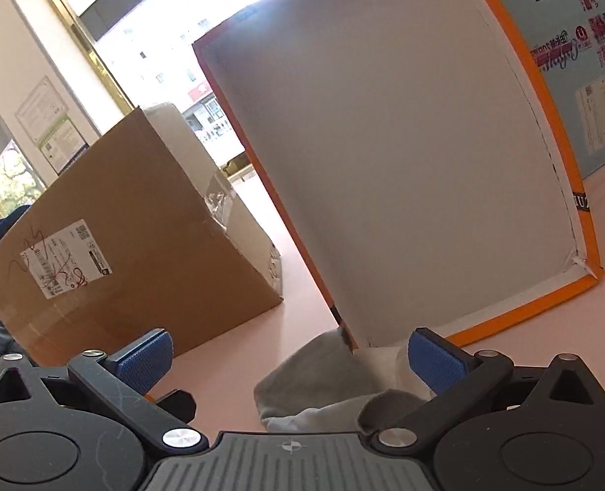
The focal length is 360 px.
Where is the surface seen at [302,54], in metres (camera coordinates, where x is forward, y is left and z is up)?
(0.231, -0.001, 0.133)

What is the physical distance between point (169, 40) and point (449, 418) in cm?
360.7

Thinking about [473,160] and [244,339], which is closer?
[473,160]

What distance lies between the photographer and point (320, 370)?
0.856 feet

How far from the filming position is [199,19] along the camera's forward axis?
2805 millimetres

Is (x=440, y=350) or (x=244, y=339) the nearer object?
(x=440, y=350)

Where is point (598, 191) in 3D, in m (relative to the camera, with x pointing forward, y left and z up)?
(0.281, -0.303, 0.055)

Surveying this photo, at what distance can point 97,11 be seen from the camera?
8.322 ft

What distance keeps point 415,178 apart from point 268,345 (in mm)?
245

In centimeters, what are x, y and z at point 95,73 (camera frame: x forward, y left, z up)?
(162.6, 113.8, 95.6)

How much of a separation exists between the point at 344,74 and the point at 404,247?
0.432 ft

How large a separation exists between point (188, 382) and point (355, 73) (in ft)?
1.256

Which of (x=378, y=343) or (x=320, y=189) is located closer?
(x=320, y=189)

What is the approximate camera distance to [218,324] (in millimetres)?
454

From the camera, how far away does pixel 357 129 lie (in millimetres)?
243

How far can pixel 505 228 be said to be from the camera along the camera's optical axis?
0.246 meters

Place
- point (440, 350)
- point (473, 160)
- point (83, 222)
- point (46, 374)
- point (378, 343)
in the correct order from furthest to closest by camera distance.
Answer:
point (83, 222) > point (378, 343) > point (473, 160) > point (440, 350) > point (46, 374)

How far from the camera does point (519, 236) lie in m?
0.245

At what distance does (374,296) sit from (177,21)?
3.475 metres

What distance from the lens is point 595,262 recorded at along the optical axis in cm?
21.1

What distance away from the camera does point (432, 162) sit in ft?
0.794

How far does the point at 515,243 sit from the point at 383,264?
4.18 inches

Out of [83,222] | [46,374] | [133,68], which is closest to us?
[46,374]
